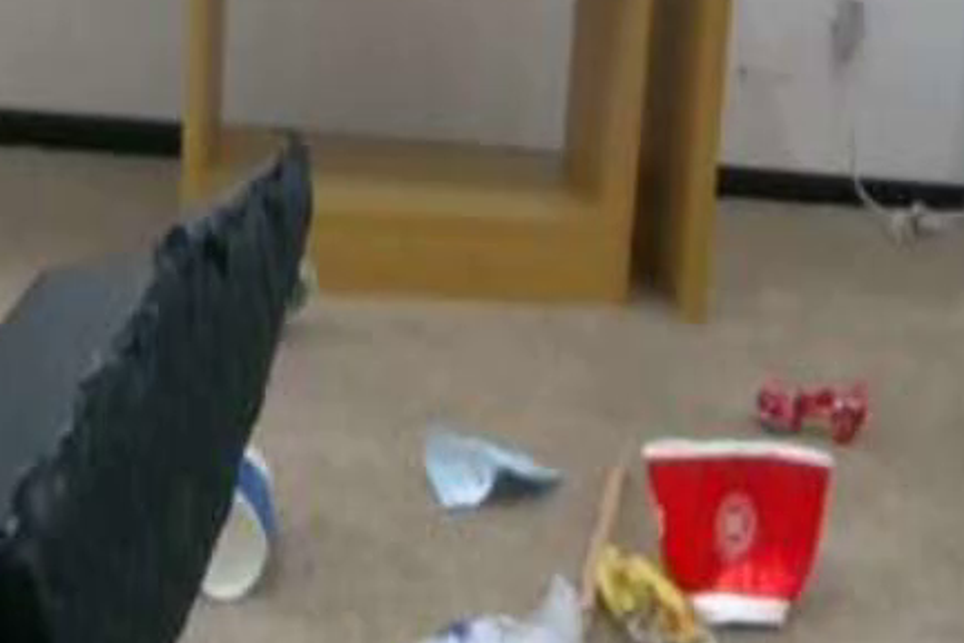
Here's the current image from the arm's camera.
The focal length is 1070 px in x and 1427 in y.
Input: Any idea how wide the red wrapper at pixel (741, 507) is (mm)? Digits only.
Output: 136
